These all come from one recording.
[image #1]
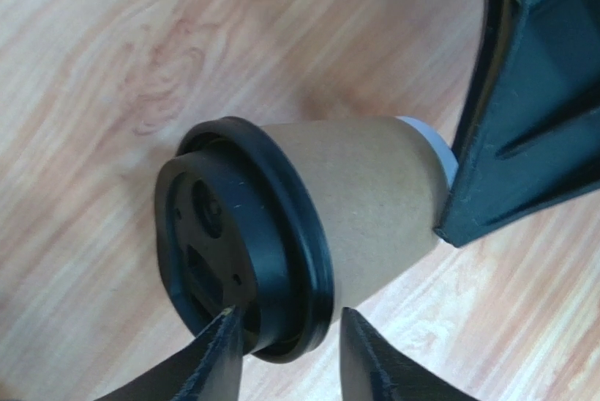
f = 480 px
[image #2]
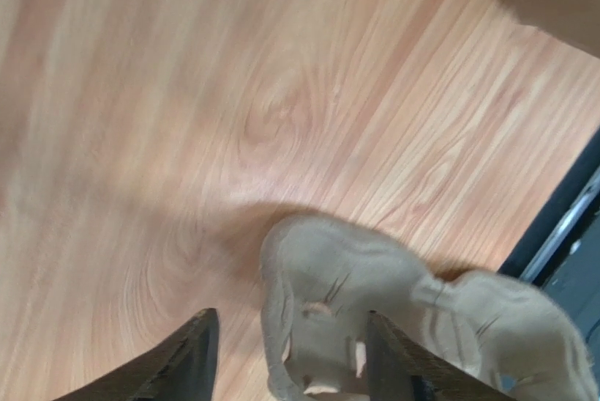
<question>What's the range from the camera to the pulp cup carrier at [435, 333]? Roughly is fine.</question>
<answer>about 24 cm</answer>
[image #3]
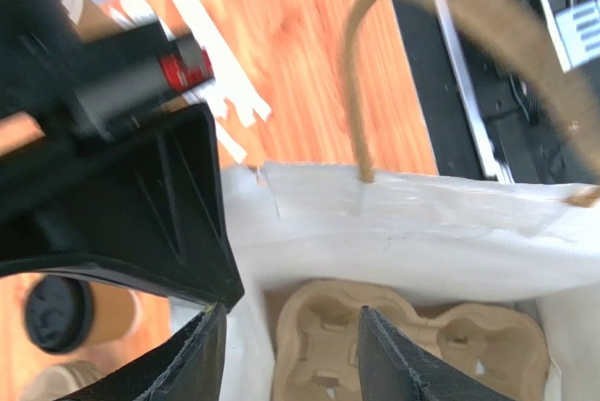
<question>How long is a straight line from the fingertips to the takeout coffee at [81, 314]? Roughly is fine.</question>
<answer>about 38 cm</answer>
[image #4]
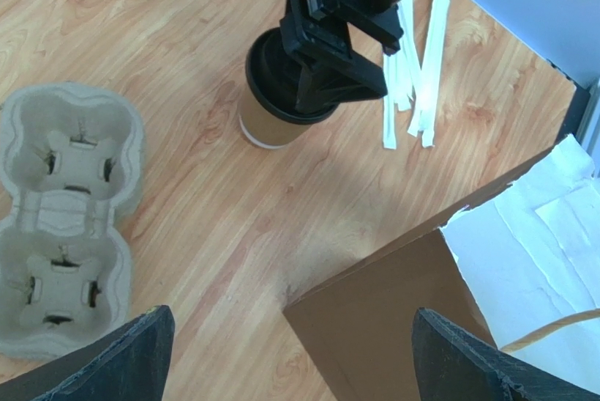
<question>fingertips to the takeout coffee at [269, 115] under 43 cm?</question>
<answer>yes</answer>
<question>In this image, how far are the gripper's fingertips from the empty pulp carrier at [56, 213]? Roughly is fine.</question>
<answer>about 27 cm</answer>
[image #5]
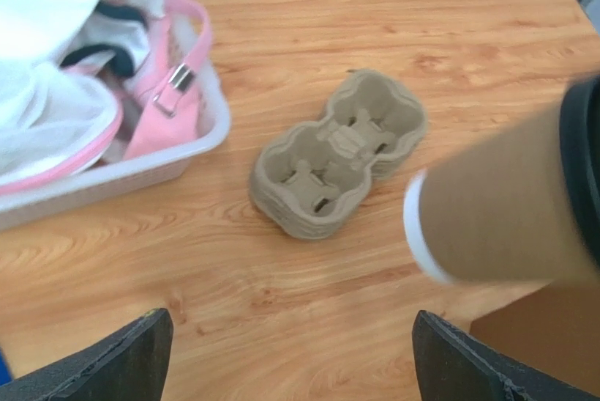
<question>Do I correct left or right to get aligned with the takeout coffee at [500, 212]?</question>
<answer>right</answer>
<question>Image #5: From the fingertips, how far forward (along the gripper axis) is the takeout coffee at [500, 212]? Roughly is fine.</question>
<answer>about 6 cm</answer>
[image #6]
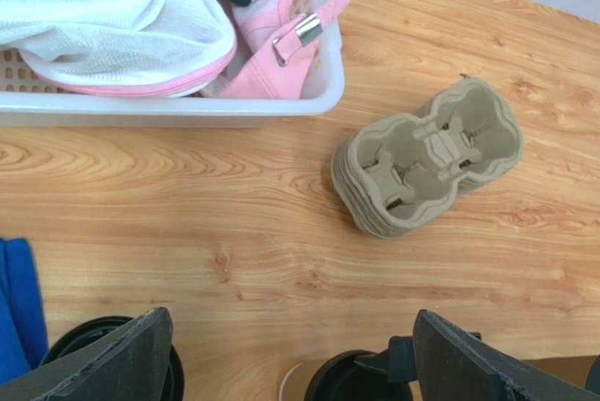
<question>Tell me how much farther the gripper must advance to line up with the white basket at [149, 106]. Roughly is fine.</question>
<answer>about 21 cm</answer>
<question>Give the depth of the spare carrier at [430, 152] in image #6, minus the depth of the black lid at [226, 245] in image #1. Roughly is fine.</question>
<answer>31 cm</answer>
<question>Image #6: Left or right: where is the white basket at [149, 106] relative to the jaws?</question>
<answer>left</answer>
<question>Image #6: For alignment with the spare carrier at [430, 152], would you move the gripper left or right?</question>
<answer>right</answer>
